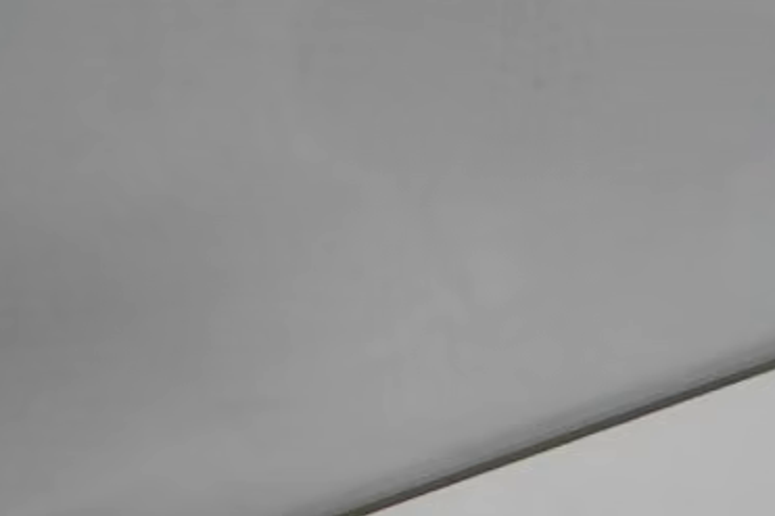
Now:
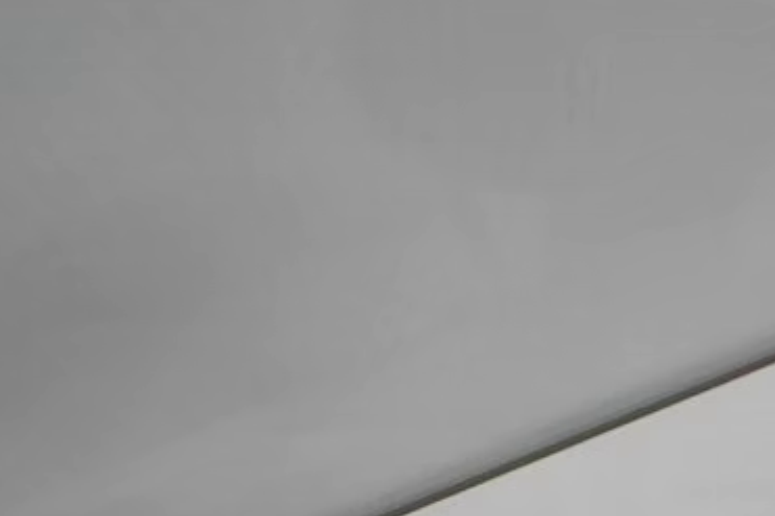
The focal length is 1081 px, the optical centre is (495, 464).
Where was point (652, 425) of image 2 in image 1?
[642, 428]
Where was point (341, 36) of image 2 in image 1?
out of view
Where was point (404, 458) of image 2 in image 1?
[389, 450]
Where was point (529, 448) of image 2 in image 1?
[515, 446]
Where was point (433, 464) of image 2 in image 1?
[418, 458]
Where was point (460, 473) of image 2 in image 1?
[445, 468]
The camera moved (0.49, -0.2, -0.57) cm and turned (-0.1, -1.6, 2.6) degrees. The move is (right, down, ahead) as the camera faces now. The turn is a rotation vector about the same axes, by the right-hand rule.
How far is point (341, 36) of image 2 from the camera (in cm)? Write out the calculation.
Match in image 1: out of view, so can't triangulate
Depth: about 19.7 cm
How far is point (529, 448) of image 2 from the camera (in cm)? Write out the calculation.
Match in image 1: (515, 446)
Lens distortion: small
Corrected for the turn = (515, 446) rotated by (0.1, 1.6, -2.6) degrees = (544, 443)
Shift in x = 544 - 529 = 15 px
Pixels from centre = 544 - 495 = 49 px
Depth = (focal length * move right - pixels from centre * move ahead) / shift = (1081 * 0.49 - 49 * (-0.57)) / 15 = (529.69 - (-27.93)) / 15 = 557.62 / 15 = 37.2 cm
